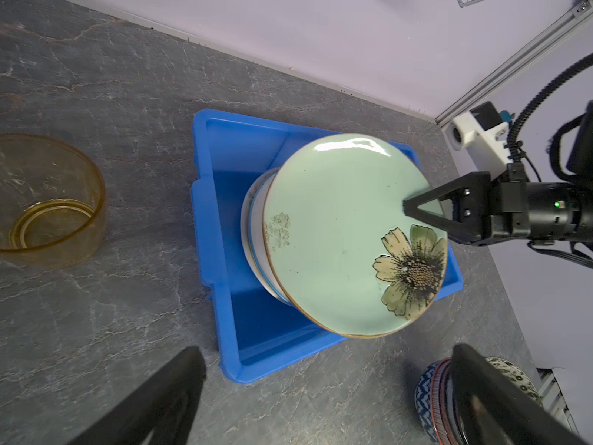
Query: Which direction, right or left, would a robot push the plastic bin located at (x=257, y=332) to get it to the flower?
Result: right
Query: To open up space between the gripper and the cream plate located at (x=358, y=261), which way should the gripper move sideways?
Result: left
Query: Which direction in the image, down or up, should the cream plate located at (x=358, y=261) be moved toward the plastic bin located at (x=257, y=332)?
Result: down
